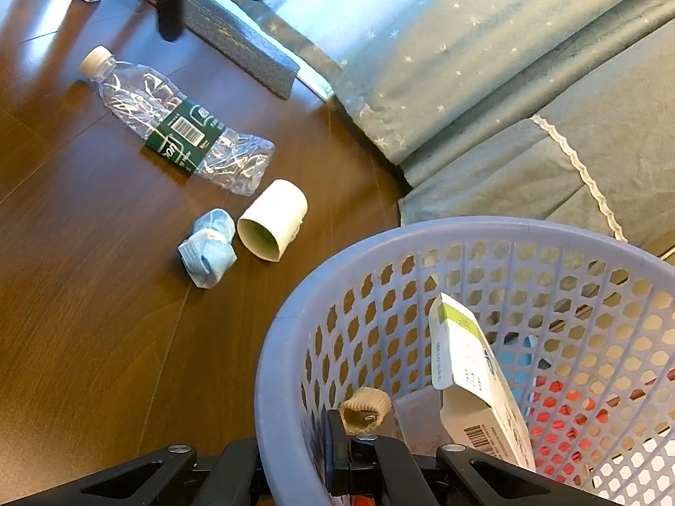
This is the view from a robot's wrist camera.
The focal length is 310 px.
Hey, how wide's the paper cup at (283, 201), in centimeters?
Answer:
5.8cm.
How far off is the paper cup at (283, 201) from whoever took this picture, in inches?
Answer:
12.4in.
